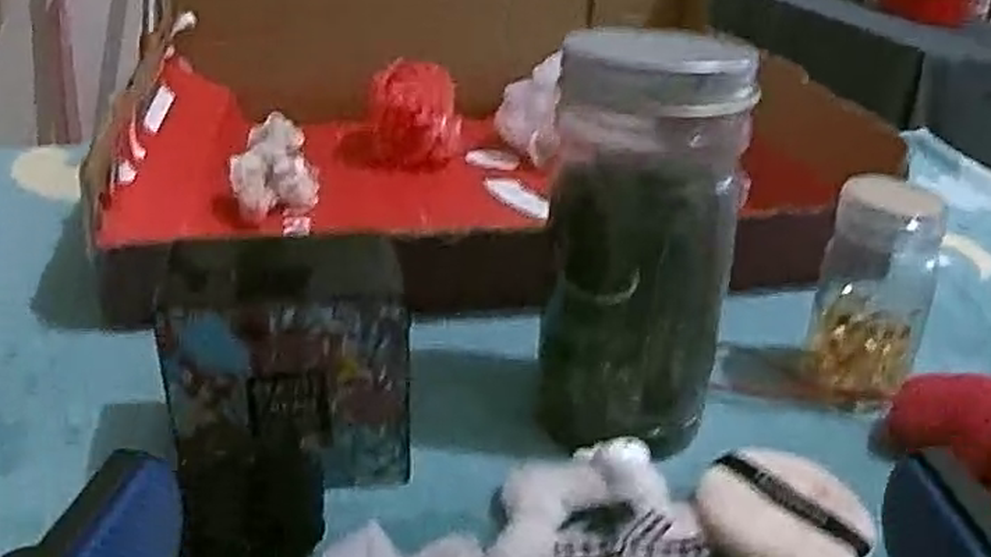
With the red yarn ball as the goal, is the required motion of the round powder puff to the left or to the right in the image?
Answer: left
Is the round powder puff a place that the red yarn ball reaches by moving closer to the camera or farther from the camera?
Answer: closer
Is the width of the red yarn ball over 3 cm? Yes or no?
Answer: yes
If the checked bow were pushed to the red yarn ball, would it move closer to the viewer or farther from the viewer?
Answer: farther
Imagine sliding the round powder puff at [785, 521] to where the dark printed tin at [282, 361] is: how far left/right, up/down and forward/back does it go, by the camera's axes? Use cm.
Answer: left 13.4; up 4.5; forward 0.0
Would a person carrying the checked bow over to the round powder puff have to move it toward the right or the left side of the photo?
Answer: right
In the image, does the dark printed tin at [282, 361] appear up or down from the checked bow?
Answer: up
